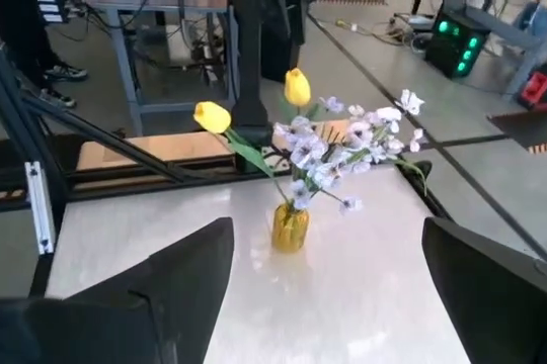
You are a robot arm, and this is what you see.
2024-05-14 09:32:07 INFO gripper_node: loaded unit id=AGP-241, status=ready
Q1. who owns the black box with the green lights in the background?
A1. I can't tell who owns it from the photo.

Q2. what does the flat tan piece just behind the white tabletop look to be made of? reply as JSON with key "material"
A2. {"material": "wood"}

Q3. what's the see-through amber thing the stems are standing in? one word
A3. Vase

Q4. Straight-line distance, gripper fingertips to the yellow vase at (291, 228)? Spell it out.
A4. forty-five centimetres

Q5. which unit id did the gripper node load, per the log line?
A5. The gripper node loaded unit id AGP-241.

